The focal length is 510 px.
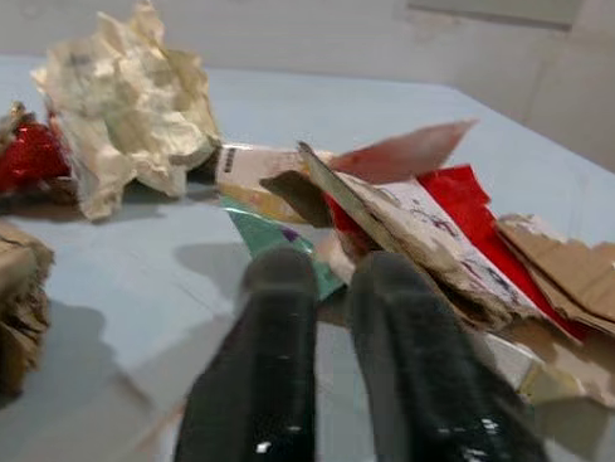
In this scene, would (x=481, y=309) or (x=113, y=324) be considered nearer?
(x=481, y=309)

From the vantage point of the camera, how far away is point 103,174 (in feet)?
0.937

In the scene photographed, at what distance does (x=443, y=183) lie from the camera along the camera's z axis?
28.7 cm

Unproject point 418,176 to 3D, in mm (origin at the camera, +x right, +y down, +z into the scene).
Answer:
(61, -30, 282)

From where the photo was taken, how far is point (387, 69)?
2.815ft

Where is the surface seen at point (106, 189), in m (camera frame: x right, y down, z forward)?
(-0.114, -0.023, 0.286)

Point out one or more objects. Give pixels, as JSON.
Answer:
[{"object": "carton", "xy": [433, 234]}]

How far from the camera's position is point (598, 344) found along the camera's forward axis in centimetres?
23.4

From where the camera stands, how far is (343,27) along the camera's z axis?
0.828m

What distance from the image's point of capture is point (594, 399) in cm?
21.1

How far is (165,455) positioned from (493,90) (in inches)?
34.46

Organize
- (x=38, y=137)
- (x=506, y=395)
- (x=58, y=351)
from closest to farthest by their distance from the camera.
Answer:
(x=506, y=395), (x=58, y=351), (x=38, y=137)

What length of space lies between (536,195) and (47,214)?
373 millimetres

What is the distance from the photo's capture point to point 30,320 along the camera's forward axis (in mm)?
183

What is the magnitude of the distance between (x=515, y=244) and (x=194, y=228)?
0.176 m

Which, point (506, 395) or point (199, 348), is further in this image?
point (199, 348)

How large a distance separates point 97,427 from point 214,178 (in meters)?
0.219

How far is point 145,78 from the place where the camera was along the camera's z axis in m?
0.335
